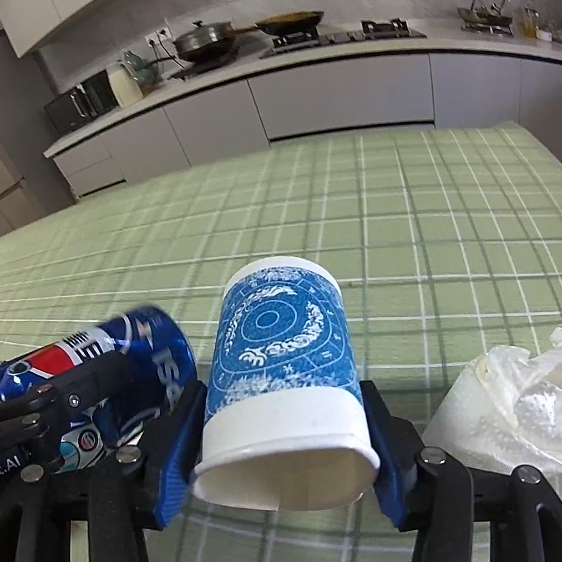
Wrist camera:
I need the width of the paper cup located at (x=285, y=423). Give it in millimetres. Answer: 46 mm
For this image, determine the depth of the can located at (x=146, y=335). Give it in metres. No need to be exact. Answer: 0.16 m
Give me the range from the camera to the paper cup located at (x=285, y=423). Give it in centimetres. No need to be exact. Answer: 8 cm
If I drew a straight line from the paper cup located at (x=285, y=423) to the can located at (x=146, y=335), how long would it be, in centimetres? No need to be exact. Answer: 11 cm
